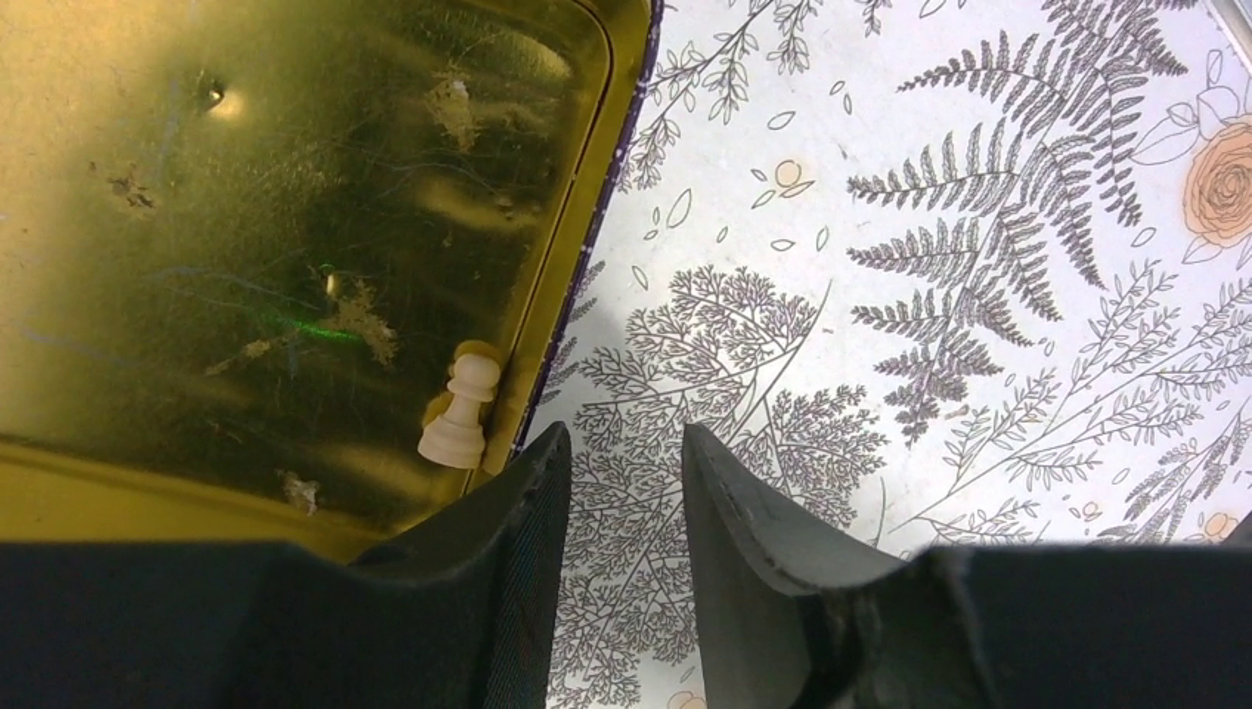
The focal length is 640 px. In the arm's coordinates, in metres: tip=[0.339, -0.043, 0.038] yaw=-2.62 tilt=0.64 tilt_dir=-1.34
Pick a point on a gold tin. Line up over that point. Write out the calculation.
Gold tin: pixel (301, 170)
Where the gripper would land: (604, 394)
Offset right in the image: about -0.071 m
Offset up in the image: about 0.061 m
Image right, in the arm's axes = (cos(yaw), sin(yaw)) = (cos(-2.62), sin(-2.62)) = (-0.867, -0.498)
Image up, in the arm's axes = (-sin(yaw), cos(yaw)) = (0.498, -0.867)
Move = offset right * image right + offset up * image up = -0.071 * (-0.867, -0.498) + 0.061 * (0.498, -0.867) = (0.092, -0.018) m
Target = tip + move = (0.339, -0.043) + (0.092, -0.018) = (0.431, -0.061) m
Length of the move = sqrt(0.092^2 + (-0.018)^2) = 0.094 m
Lined up to begin with (within 0.02 m)? 0.094 >= 0.02, so no
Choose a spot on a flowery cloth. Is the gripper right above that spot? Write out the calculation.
Flowery cloth: pixel (919, 279)
Where the gripper would land: (604, 394)
Offset right in the image: about 0.098 m
Offset up in the image: about 0.029 m
Image right, in the arm's axes = (cos(yaw), sin(yaw)) = (cos(-2.62), sin(-2.62)) = (-0.867, -0.498)
Image up, in the arm's axes = (-sin(yaw), cos(yaw)) = (0.498, -0.867)
Move = offset right * image right + offset up * image up = 0.098 * (-0.867, -0.498) + 0.029 * (0.498, -0.867) = (-0.071, -0.074) m
Target = tip + move = (0.339, -0.043) + (-0.071, -0.074) = (0.268, -0.117) m
Length of the move = sqrt((-0.071)^2 + (-0.074)^2) = 0.103 m
Lined up (within 0.02 m)? 0.103 >= 0.02, so no
